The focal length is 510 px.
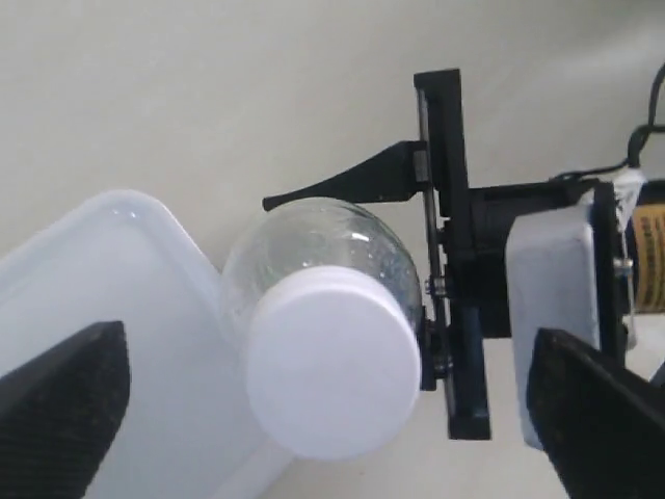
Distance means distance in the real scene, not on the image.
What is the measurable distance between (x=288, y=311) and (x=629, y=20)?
1.534 ft

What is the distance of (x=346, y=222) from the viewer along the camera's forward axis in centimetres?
15.7

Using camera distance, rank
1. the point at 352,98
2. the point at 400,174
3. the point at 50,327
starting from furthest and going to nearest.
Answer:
the point at 352,98, the point at 50,327, the point at 400,174

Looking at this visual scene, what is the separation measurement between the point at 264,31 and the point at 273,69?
2.5 centimetres

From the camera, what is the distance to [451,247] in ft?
0.654

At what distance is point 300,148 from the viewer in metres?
0.341

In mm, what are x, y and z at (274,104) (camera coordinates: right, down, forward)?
(-37, -80, 337)

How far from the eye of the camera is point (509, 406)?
0.378 m

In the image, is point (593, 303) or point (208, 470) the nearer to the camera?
point (593, 303)

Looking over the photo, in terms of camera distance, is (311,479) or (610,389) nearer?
(610,389)

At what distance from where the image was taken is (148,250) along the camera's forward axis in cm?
30.6

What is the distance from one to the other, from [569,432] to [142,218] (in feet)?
0.860

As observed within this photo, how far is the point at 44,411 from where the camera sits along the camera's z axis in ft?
0.284

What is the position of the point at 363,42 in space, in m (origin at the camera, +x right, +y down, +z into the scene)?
(0.023, -0.129, 0.360)

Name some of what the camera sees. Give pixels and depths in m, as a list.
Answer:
- cap [334,359]: 0.105 m

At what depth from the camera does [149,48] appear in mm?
315

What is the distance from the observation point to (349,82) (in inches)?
13.97

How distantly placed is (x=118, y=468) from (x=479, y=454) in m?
0.239
